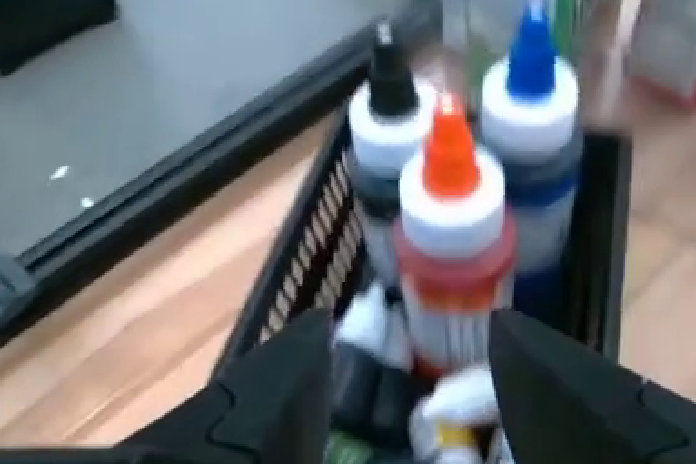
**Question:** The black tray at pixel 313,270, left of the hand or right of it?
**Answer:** left

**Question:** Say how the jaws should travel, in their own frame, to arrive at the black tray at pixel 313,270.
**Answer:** left: 2.8 cm / down: 3.1 cm / forward: 10.5 cm

